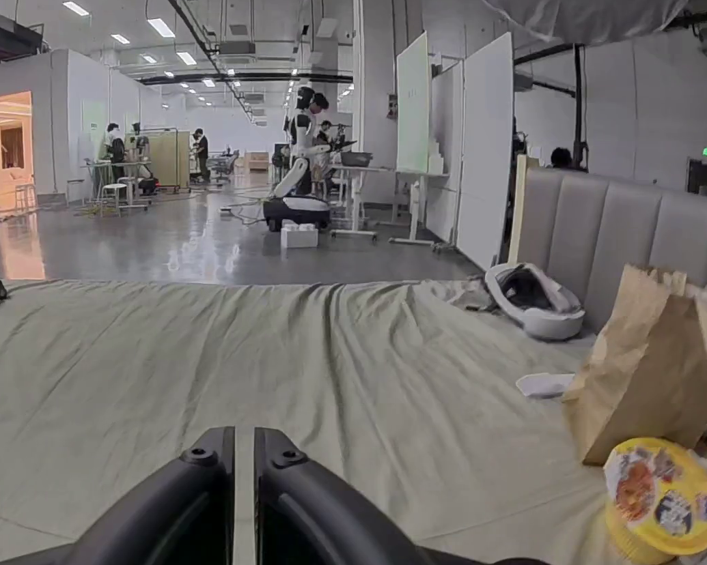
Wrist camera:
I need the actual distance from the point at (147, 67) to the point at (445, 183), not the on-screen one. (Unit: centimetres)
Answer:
Estimated: 599.7 cm.
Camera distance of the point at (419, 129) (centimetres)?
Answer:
About 382.2 cm.
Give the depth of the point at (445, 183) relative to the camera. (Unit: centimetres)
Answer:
The point at (445, 183) sits about 384.3 cm away.
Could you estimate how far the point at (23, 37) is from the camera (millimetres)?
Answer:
It's roughly 3946 mm from the lens.
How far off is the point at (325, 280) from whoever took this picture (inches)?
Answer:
Its depth is about 107.2 in.
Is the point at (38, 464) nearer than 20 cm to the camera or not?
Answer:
No
